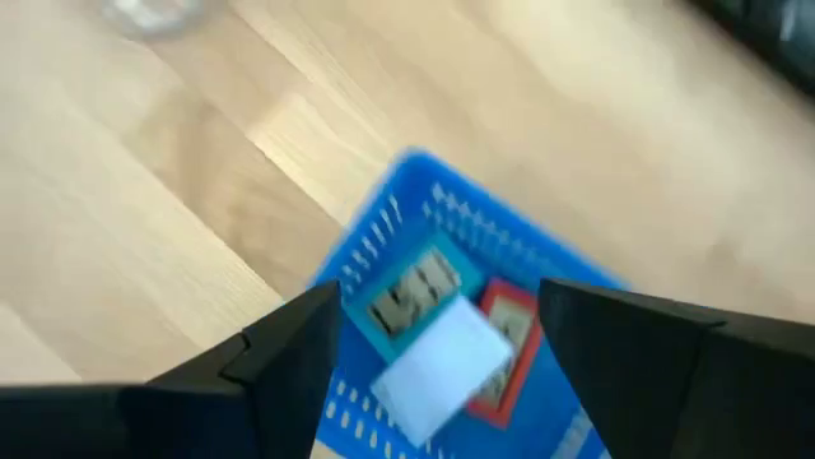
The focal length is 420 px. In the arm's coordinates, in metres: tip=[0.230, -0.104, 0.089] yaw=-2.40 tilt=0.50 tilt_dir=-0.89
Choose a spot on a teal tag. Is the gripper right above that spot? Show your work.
Teal tag: at (410, 300)
Where the gripper would land: (421, 293)
Error right in the image ≈ -0.005 m
Error up in the image ≈ -0.004 m
Image right, in the arm's axes = (cos(yaw), sin(yaw)) = (cos(-2.40), sin(-2.40)) = (-0.737, -0.675)
Image up, in the arm's axes = (-sin(yaw), cos(yaw)) = (0.675, -0.737)
Move = error right × image right + error up × image up = -0.005 × (-0.737, -0.675) + (-0.004) × (0.675, -0.737) = (0.001, 0.006) m
New position = tip + move = (0.230, -0.104) + (0.001, 0.006) = (0.231, -0.098) m
Length of the move = √(0.001² + 0.006²) = 0.006 m
Lined up (within 0.02 m)? 0.006 < 0.02, so yes
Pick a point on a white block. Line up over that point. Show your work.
White block: at (439, 364)
Where the gripper would land: (421, 293)
Error right in the image ≈ 0.008 m
Error up in the image ≈ -0.032 m
Image right, in the arm's axes = (cos(yaw), sin(yaw)) = (cos(-2.40), sin(-2.40)) = (-0.737, -0.675)
Image up, in the arm's axes = (-sin(yaw), cos(yaw)) = (0.675, -0.737)
Move = error right × image right + error up × image up = 0.008 × (-0.737, -0.675) + (-0.032) × (0.675, -0.737) = (-0.027, 0.018) m
New position = tip + move = (0.230, -0.104) + (-0.027, 0.018) = (0.203, -0.086) m
Length of the move = √((-0.027)² + 0.018²) = 0.032 m
Lined up already (within 0.02 m)? 0.032 ≥ 0.02, so no
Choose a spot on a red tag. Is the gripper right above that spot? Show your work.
Red tag: at (517, 380)
Where the gripper would land: (421, 293)
Error right in the image ≈ 0.047 m
Error up in the image ≈ -0.043 m
Image right, in the arm's axes = (cos(yaw), sin(yaw)) = (cos(-2.40), sin(-2.40)) = (-0.737, -0.675)
Image up, in the arm's axes = (-sin(yaw), cos(yaw)) = (0.675, -0.737)
Move = error right × image right + error up × image up = 0.047 × (-0.737, -0.675) + (-0.043) × (0.675, -0.737) = (-0.064, 0.000) m
New position = tip + move = (0.230, -0.104) + (-0.064, 0.000) = (0.166, -0.104) m
Length of the move = √((-0.064)² + 0.000²) = 0.064 m
Lined up (within 0.02 m)? 0.064 ≥ 0.02, so no
